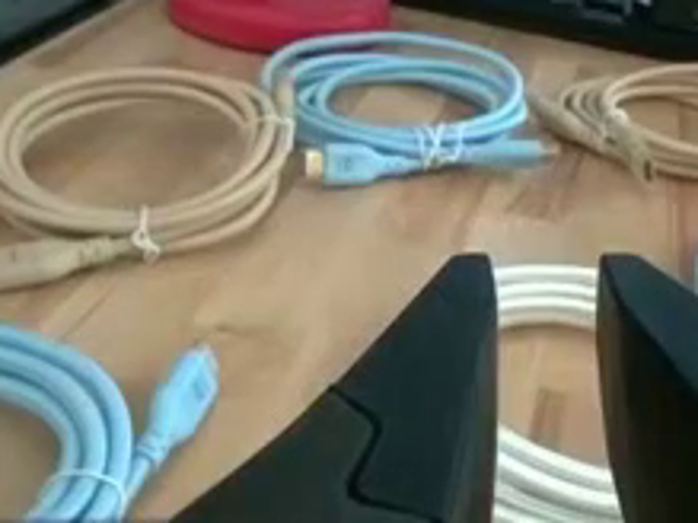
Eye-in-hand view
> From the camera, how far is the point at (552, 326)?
0.415m.
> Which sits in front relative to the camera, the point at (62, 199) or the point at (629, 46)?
The point at (62, 199).
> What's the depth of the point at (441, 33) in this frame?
0.705m.
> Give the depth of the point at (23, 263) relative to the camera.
0.405m.
